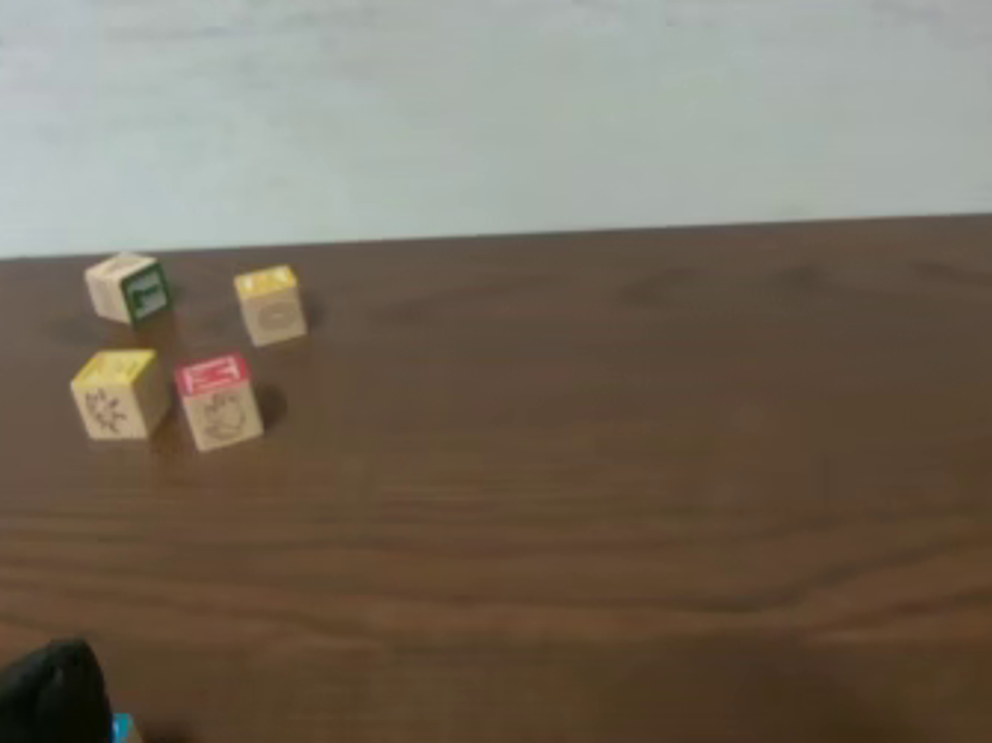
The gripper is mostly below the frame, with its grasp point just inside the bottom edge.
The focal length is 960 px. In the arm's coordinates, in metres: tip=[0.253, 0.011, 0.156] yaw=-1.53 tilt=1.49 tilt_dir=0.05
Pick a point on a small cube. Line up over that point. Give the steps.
Small cube: pixel (119, 389)
Spot straight below the gripper: below the picture
Offset right in the picture ≈ -0.215 m
Offset up in the picture ≈ 0.307 m
Picture right, in the arm's axes = (cos(yaw), sin(yaw)) = (cos(-1.53), sin(-1.53)) = (0.041, -0.999)
Picture up, in the arm's axes = (-sin(yaw), cos(yaw)) = (0.999, 0.041)
Move = offset right × picture right + offset up × picture up = -0.215 × (0.041, -0.999) + 0.307 × (0.999, 0.041) = (0.298, 0.227) m
New position = tip + move = (0.253, 0.011) + (0.298, 0.227) = (0.551, 0.238) m
Distance to move = √(0.298² + 0.227²) = 0.375 m
Lined up already (within 0.02 m)? 0.375 ≥ 0.02, so no
